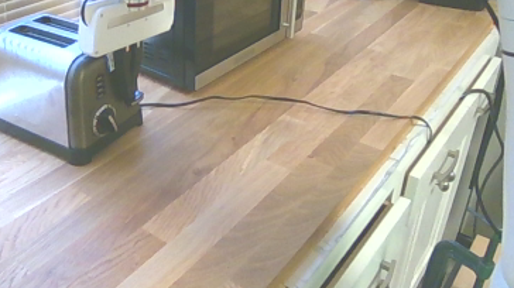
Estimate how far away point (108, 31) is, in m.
0.851
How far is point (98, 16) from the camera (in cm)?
82.5
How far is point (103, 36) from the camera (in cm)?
84.6
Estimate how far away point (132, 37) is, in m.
0.900
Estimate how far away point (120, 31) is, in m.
0.874
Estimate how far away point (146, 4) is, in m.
0.887
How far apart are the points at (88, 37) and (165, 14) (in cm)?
17.2
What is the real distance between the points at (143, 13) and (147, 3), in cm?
2.7
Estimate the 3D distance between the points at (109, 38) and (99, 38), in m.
0.022
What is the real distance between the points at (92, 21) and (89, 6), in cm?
2.3
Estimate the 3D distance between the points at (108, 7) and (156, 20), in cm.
12.1
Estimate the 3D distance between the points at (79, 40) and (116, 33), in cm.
5.8
